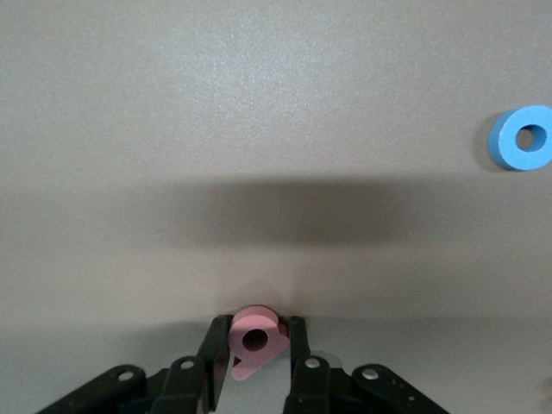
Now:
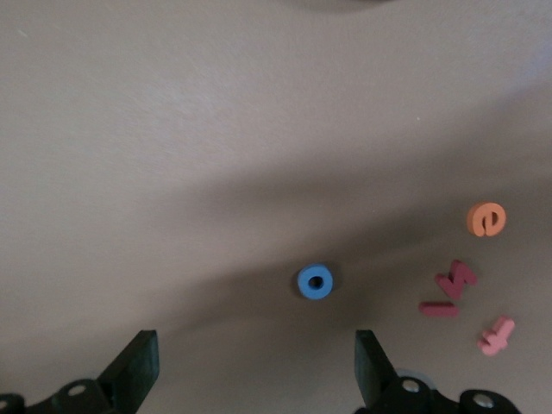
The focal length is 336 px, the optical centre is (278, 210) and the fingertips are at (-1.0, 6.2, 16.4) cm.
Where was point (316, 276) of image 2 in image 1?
[529, 124]
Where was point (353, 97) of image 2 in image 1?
out of view
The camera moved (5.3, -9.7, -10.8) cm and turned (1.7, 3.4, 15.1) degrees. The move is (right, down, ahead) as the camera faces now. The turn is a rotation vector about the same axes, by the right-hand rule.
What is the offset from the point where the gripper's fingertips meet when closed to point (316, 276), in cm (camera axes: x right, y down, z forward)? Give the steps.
Match in image 1: (529, 124)
Lens distortion: small
With the camera's turn undone = (529, 124) rotated by (-1.7, -3.4, -15.1) degrees = (469, 81)
Parallax in y = 81 - 276 = -195 px
Pixels from centre = 81 - 210 = -129 px
Depth = (focal length · move down - pixels from centre · move ahead) / parallax = (336 · (-9.7) - (-129) · (-10.8)) / (-195) = (-3259.2 - 1393.2) / (-195) = -4652.4 / (-195) = 23.9 cm
Right of the camera = (x - centre x) · depth / focal length = (316 - 278) · 23.9 / 336 = 2.7 cm
Down from the camera = (y - centre y) · depth / focal length = (276 - 210) · 23.9 / 336 = 4.7 cm
Offset = (right, down, depth) - fingertips = (2.7, 4.7, 23.9) - (-1.0, 6.2, 16.4) = (3.7, -1.5, 7.5) cm
Would the fingertips close on that exact spot? no
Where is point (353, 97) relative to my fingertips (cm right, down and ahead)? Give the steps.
Match in image 1: out of view, so can't triangulate
Depth ≈ 22.6 cm
Right of the camera = (x - centre x) · depth / focal length = (353 - 278) · 22.6 / 336 = 5.0 cm
Down from the camera = (y - centre y) · depth / focal length = (97 - 210) · 22.6 / 336 = -7.6 cm
Offset = (right, down, depth) - fingertips = (5.0, -7.6, 22.6) - (-1.0, 6.2, 16.4) = (6.0, -13.8, 6.2) cm
Would the fingertips close on that exact spot? no
